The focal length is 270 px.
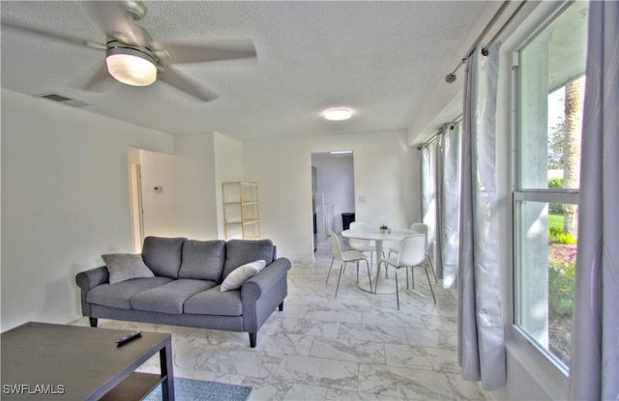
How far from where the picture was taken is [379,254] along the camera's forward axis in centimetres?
356

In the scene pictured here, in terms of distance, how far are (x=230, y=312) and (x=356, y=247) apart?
2202mm

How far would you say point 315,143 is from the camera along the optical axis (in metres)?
5.16

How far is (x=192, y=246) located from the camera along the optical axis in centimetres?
306

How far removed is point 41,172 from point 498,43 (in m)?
3.99

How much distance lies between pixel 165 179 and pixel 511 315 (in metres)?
4.97

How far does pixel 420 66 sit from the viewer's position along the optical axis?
7.44ft

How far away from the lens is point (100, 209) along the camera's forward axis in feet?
11.1

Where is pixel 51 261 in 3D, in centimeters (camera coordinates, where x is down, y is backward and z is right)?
(63, -283, -268)

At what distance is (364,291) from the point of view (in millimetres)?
3547

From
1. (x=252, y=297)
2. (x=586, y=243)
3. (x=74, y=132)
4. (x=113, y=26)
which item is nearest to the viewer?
(x=586, y=243)

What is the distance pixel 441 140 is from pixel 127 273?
12.7 feet

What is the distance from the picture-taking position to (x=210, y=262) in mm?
2945

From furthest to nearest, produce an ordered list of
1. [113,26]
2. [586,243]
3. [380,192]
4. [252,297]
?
[380,192], [252,297], [113,26], [586,243]

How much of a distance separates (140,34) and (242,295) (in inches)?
75.5

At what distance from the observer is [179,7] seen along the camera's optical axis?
4.85 feet

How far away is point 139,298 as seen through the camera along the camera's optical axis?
244 cm

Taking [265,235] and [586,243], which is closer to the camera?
[586,243]

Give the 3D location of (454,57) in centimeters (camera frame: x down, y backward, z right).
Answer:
(-111, -210, 112)

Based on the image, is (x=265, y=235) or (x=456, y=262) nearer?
(x=456, y=262)

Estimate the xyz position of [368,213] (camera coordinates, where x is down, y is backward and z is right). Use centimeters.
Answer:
(23, -502, 108)

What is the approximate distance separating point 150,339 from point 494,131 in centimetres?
239

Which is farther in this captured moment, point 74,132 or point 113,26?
point 74,132
